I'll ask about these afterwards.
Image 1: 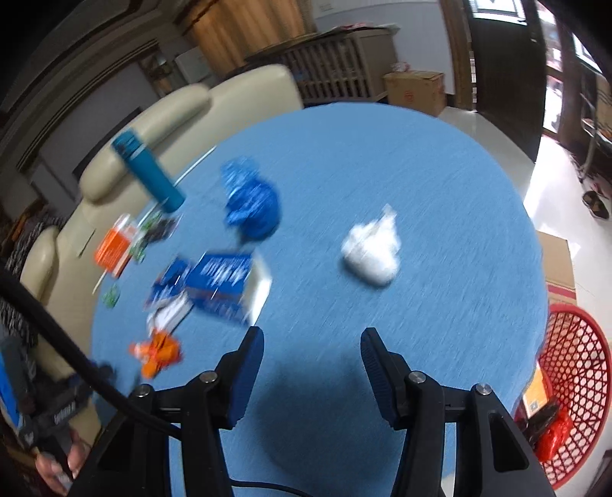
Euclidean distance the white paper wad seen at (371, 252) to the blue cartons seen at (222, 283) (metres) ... 0.141
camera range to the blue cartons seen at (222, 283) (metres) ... 0.217
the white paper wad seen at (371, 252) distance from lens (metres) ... 0.188
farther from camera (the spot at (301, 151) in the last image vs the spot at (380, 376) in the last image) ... spot at (301, 151) in the last image
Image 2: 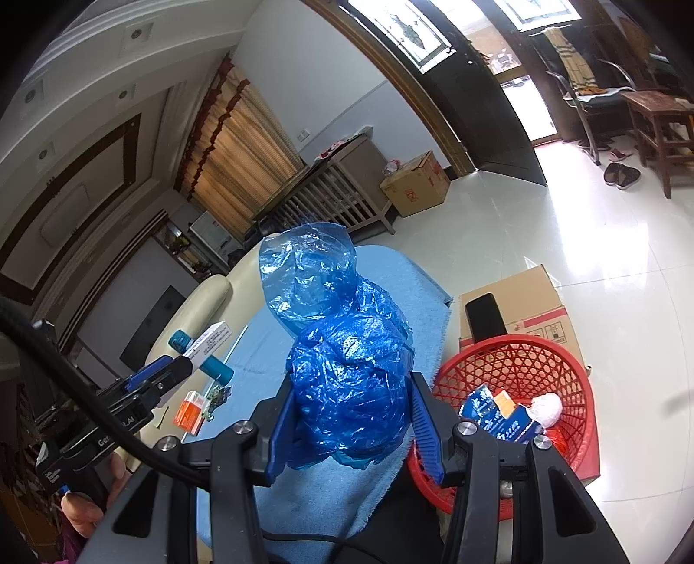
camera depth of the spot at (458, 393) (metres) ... 0.354
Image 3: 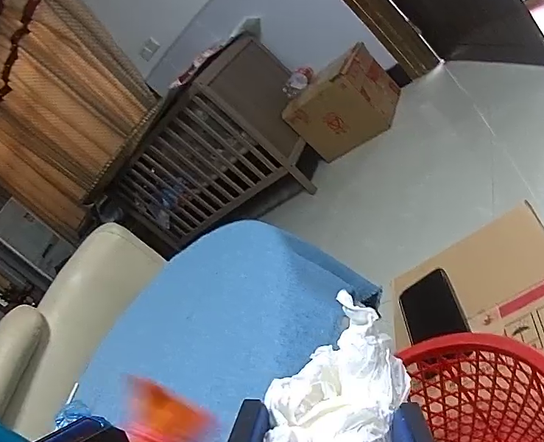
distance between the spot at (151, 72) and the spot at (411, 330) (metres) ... 2.827
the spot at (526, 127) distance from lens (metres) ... 1.305
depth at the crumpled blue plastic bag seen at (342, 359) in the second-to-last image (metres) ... 0.101
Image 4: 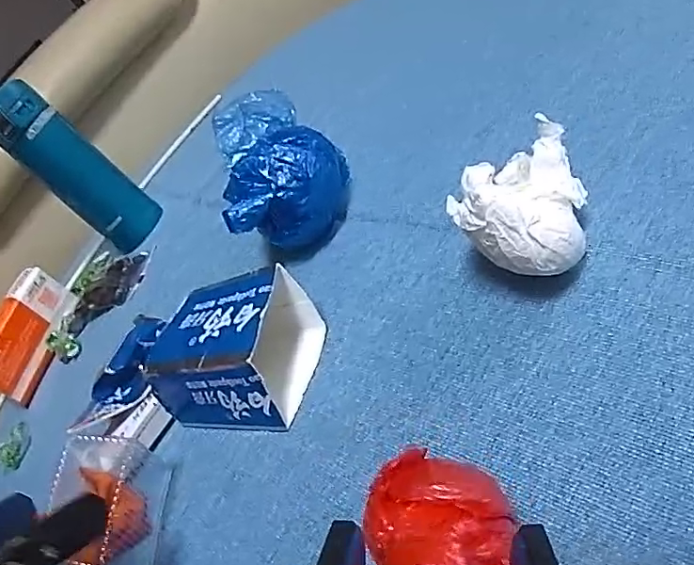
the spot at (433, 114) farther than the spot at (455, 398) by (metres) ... 0.156
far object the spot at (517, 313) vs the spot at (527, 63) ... spot at (527, 63)
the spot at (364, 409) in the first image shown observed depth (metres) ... 0.151
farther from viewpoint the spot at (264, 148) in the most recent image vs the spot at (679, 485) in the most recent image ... spot at (264, 148) in the most recent image
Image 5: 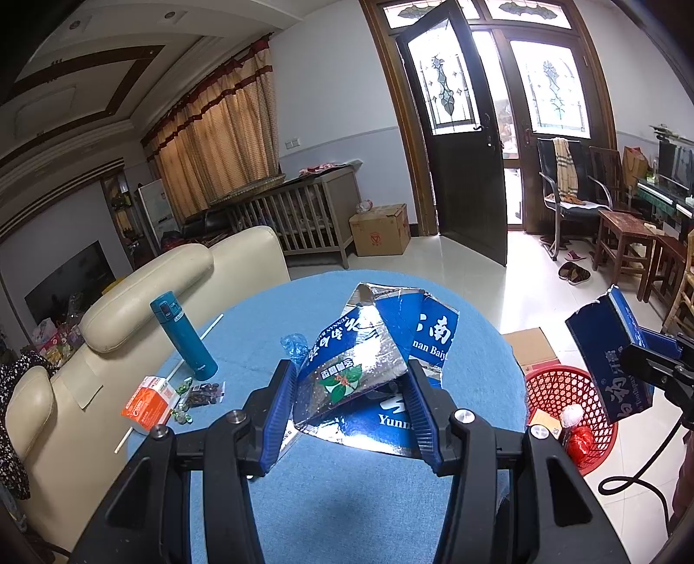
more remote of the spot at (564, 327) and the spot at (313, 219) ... spot at (313, 219)
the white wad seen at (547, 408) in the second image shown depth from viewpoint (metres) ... 0.255
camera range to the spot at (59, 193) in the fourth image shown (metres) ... 0.526
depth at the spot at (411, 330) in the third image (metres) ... 0.497
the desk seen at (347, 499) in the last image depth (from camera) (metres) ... 0.268
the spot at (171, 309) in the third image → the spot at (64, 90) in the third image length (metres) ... 3.043
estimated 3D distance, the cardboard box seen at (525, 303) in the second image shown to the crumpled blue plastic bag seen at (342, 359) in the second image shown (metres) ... 0.493
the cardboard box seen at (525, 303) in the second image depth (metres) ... 0.448
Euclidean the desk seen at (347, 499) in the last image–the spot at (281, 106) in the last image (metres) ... 3.095
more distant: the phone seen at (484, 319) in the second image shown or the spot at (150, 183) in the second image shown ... spot at (150, 183) in the second image shown
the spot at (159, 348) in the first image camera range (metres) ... 0.222
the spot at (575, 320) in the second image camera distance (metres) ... 0.694
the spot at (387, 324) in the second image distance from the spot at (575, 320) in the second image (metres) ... 0.968
